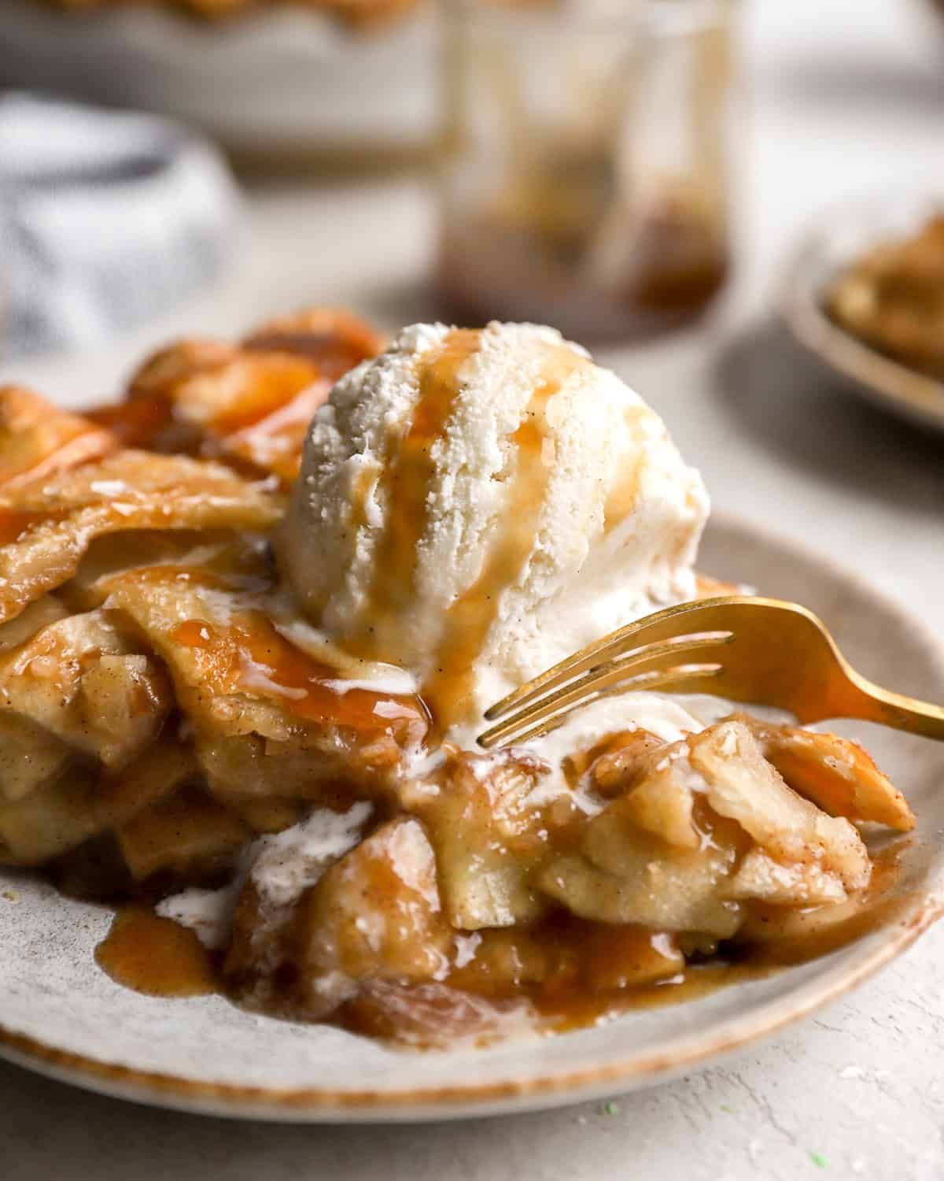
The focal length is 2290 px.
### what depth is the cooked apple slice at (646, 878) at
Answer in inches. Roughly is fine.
~11 inches

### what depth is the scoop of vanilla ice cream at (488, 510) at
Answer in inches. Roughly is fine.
~12 inches

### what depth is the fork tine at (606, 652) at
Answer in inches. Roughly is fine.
~12 inches

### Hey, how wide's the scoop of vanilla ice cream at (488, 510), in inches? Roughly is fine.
~2 inches

